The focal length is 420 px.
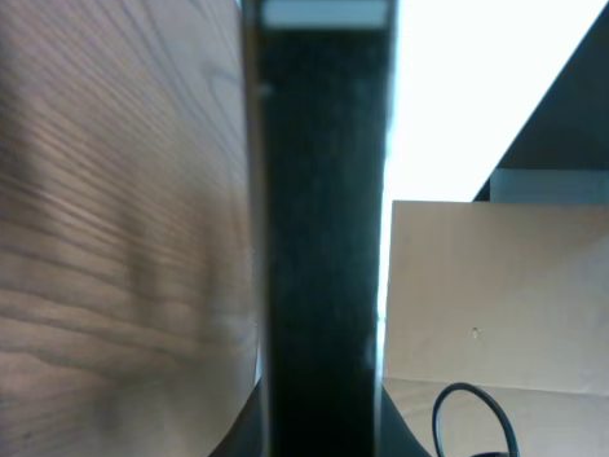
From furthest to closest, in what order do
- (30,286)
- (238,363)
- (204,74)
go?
1. (238,363)
2. (204,74)
3. (30,286)

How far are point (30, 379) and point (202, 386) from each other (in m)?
0.21

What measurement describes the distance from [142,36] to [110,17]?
0.105ft

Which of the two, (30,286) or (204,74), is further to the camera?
(204,74)

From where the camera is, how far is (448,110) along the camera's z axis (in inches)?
22.92

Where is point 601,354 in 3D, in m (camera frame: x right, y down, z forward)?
(0.611, 0.258, 0.814)

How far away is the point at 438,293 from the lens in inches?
35.50

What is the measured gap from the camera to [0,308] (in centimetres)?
18.4

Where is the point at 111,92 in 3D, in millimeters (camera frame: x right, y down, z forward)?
(-109, -77, 246)

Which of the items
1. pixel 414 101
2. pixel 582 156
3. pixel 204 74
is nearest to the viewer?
pixel 204 74

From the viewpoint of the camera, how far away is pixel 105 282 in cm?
24.9

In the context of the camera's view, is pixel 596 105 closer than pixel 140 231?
No

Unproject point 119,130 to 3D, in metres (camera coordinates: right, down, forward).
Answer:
(-0.109, -0.058, 0.255)

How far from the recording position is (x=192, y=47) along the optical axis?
337 mm

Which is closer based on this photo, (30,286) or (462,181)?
(30,286)

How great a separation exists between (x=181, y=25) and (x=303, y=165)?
0.32 meters

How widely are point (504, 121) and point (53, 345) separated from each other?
0.61 metres

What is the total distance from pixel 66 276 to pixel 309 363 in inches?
8.08

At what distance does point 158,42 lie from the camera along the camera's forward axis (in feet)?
0.95

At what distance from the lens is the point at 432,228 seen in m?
0.94

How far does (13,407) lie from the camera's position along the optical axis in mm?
192

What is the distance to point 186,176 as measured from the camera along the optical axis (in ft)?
1.12

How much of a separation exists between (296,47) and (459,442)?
959 mm
